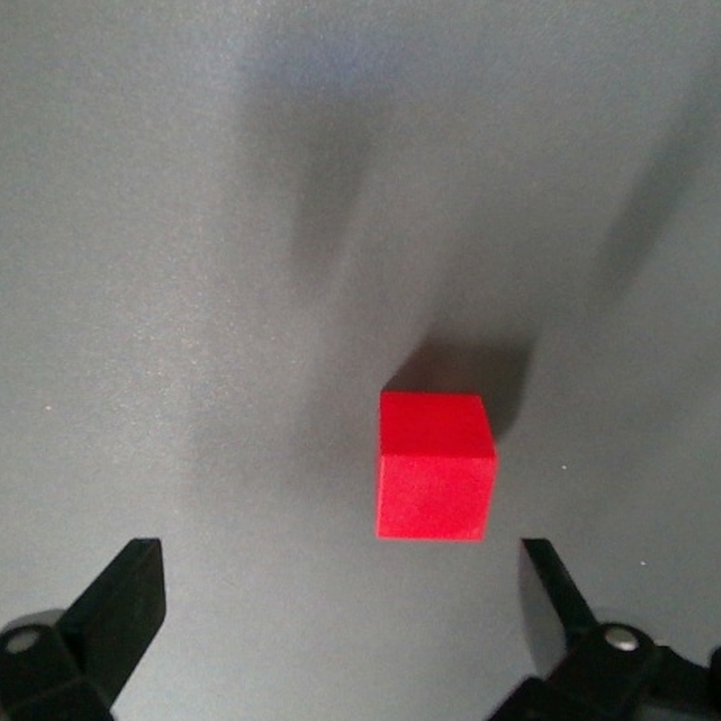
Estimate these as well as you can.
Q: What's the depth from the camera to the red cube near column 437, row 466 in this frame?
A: It's about 17.9 centimetres away.
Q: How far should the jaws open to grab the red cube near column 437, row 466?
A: Something like 3.5 centimetres.
